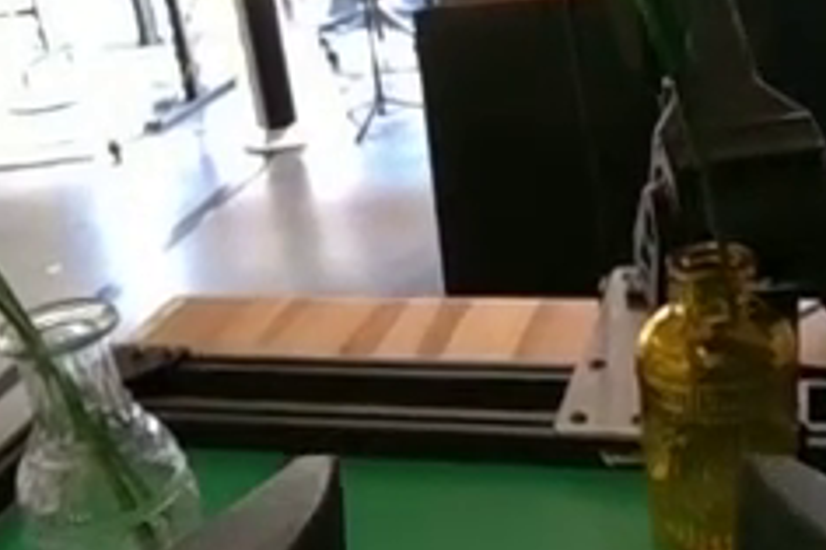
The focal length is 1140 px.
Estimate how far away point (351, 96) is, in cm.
433.2
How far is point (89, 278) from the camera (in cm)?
318.6
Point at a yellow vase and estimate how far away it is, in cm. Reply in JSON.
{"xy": [715, 355], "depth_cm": 43.6}
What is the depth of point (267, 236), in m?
3.28
